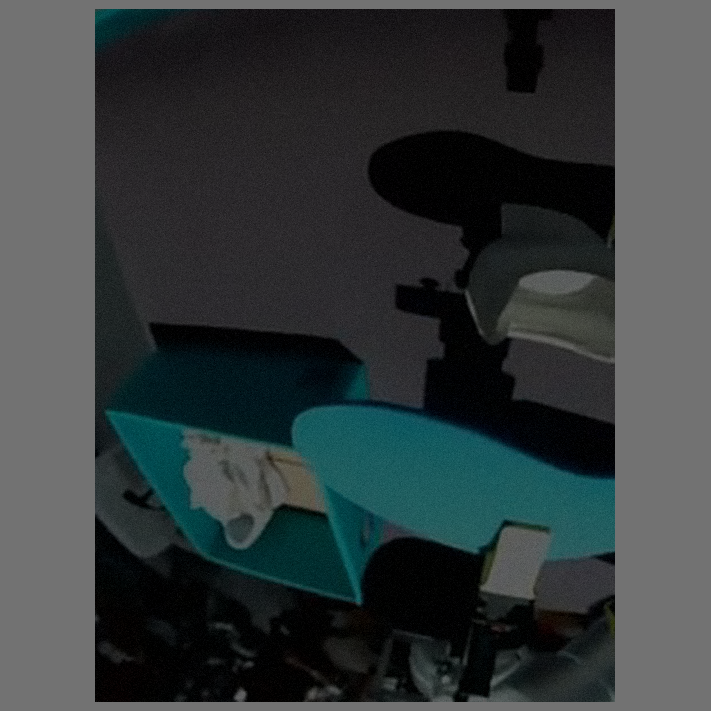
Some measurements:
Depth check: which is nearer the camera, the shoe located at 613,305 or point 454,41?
point 454,41
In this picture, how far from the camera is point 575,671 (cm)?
32.5 cm
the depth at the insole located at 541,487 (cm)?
17.4 cm
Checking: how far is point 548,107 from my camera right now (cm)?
31.6 cm
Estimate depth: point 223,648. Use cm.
397.6 cm
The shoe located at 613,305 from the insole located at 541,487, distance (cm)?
25.8 cm
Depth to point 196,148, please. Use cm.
44.4 cm
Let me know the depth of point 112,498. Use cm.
119.2 cm
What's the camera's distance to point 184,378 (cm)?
56.7 cm
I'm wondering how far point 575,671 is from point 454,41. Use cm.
54.1 cm
